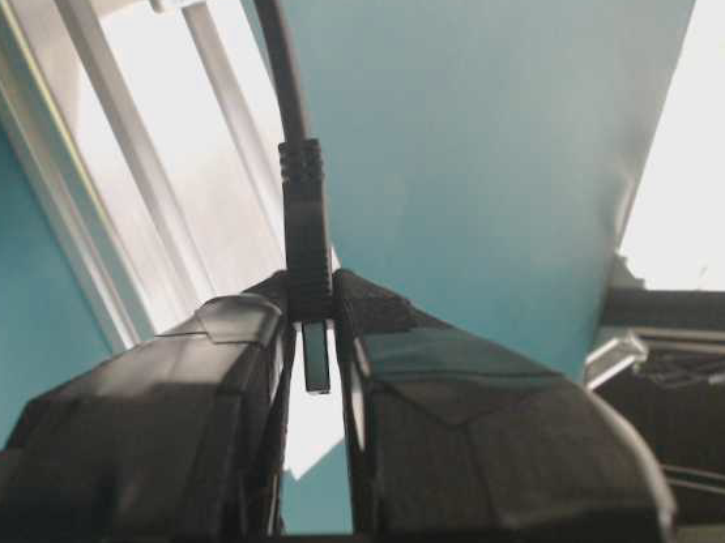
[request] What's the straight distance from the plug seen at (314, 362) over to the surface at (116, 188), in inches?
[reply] approx 2.5 inches
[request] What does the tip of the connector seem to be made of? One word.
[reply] Metal
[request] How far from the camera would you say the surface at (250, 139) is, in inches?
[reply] Somewhere near 8.3 inches.
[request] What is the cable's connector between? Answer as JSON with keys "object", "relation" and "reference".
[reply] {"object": "cable connector", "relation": "between", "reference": "gripper fingers"}
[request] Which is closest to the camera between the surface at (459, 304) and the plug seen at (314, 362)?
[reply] The plug seen at (314, 362) is the nearer one.
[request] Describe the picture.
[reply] A dark two-fingered gripper holds the connector of a black cable, with blue-green surfaces, pale bars and bright white areas behind it.
